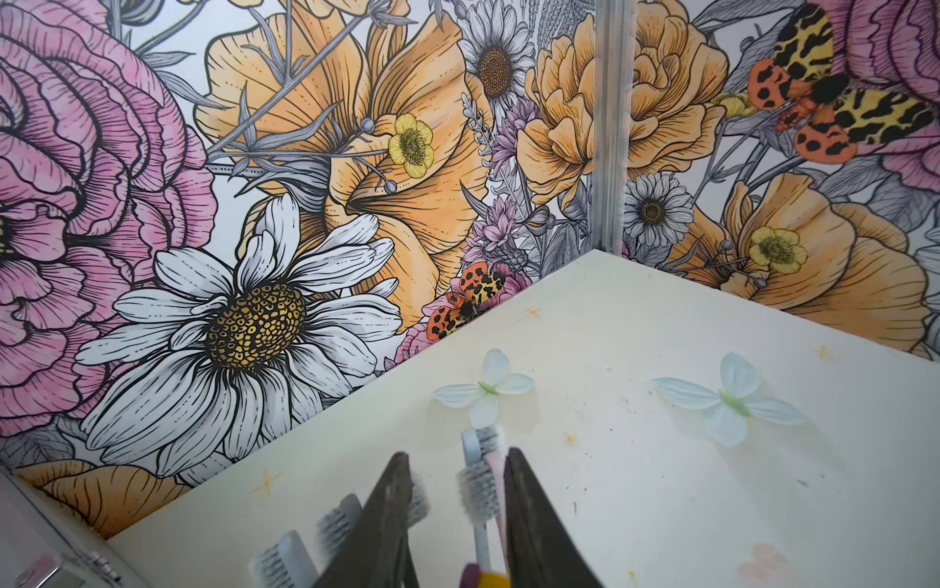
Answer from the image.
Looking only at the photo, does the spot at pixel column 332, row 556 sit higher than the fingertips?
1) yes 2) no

2

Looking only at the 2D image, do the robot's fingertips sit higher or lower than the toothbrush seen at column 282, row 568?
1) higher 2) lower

1

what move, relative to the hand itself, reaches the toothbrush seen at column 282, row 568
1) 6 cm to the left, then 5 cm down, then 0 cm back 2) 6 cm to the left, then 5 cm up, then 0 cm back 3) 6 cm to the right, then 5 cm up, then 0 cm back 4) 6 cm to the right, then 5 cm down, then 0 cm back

1

